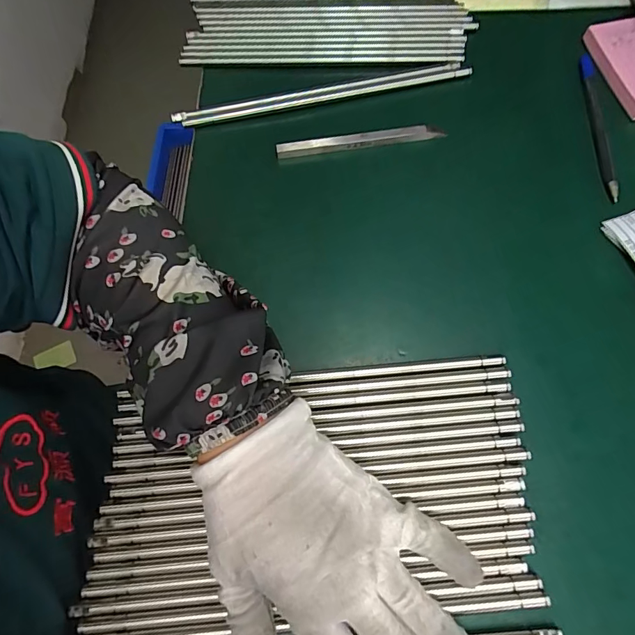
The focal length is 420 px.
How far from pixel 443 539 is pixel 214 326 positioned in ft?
0.542

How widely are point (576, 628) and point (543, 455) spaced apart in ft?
0.284

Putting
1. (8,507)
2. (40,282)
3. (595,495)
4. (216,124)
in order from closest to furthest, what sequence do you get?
(8,507) < (40,282) < (595,495) < (216,124)

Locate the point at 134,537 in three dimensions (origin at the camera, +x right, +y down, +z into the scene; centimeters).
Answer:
(-10.3, 12.4, 23.5)

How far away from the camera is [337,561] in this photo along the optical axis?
0.649ft

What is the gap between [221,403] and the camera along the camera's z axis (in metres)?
0.195

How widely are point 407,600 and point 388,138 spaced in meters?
0.309

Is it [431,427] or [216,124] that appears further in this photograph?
[216,124]

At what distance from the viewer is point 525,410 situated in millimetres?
257

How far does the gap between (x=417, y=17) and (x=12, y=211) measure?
14.57 inches

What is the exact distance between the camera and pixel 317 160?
1.108 feet

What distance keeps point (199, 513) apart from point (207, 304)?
12.0 cm

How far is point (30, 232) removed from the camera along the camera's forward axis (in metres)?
0.208

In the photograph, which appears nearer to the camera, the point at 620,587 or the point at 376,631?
the point at 376,631

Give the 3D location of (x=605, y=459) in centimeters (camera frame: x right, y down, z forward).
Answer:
(17.5, 8.6, 25.3)

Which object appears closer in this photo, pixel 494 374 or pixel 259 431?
pixel 259 431

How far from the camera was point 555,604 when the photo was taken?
0.222 meters

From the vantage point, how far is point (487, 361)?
26.8 cm

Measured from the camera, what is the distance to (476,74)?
1.169 feet

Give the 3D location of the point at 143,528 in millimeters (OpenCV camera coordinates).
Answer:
(-98, 120, 236)

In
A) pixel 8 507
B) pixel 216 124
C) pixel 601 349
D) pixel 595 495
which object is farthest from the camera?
pixel 216 124

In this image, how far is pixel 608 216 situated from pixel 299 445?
0.915ft

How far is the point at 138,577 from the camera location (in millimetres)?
228
